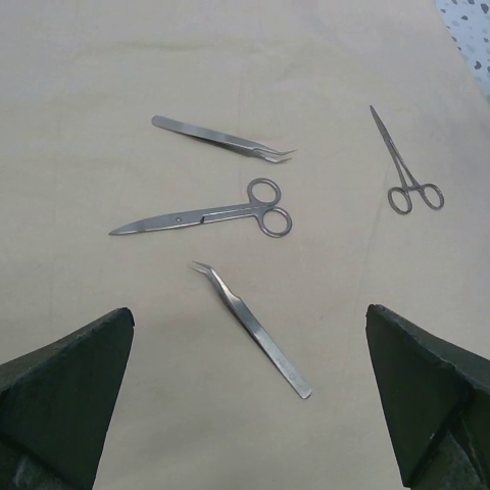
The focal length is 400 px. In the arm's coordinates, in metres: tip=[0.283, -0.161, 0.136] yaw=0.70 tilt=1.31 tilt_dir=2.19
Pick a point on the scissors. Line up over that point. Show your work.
Scissors: at (402, 189)
Spot straight below the gripper: (198, 367)
Error right in the picture ≈ 0.178 m
Error up in the picture ≈ 0.171 m
Picture right, in the arm's axes = (cos(yaw), sin(yaw)) = (cos(0.70), sin(0.70)) = (0.765, 0.644)
Picture up, in the arm's axes = (-sin(yaw), cos(yaw)) = (-0.644, 0.765)
Move = error right × picture right + error up × picture up = 0.178 × (0.765, 0.644) + 0.171 × (-0.644, 0.765) = (0.026, 0.245) m
Target = tip + move = (0.283, -0.161) + (0.026, 0.245) = (0.309, 0.084) m
Distance to move = √(0.026² + 0.245²) = 0.246 m
Already lined up (within 0.02 m)? 0.246 ≥ 0.02, so no
